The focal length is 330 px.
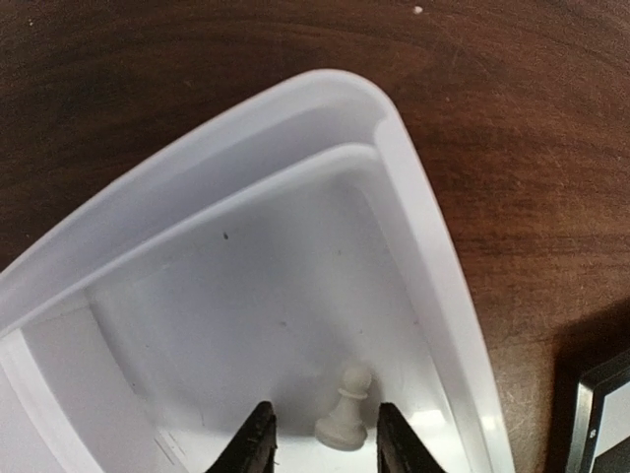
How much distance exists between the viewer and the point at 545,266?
0.094 metres

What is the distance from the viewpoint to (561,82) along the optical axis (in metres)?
0.088

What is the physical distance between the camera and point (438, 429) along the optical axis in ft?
0.313

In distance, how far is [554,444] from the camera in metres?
0.096

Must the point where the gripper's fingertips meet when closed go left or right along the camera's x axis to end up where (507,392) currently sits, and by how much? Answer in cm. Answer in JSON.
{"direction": "right", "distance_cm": 6.4}

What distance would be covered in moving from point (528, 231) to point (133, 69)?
0.468 ft

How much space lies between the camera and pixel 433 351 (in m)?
0.092

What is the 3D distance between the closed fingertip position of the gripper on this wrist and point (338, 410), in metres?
0.004

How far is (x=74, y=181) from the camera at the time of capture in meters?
0.094

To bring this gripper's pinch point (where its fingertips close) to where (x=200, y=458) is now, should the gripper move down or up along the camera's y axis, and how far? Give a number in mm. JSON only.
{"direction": "down", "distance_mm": 24}

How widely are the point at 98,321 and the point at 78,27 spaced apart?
117 millimetres

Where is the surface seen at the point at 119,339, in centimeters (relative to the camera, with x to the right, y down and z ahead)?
(-6.9, 3.1, 9.4)

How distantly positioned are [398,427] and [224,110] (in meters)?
0.101

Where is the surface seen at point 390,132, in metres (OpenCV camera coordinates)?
(0.011, -0.018, 0.051)

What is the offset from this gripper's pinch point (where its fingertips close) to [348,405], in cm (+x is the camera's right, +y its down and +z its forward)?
(0.7, -0.4, 0.0)

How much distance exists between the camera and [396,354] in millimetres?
93

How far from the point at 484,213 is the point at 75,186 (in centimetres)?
13.8

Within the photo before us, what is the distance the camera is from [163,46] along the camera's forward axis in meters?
0.090

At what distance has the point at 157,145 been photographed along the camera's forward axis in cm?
9.3

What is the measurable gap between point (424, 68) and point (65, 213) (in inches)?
5.21

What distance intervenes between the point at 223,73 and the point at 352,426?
0.116 m

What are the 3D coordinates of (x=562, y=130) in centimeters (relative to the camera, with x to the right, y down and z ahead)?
(8.3, -4.0, 9.0)
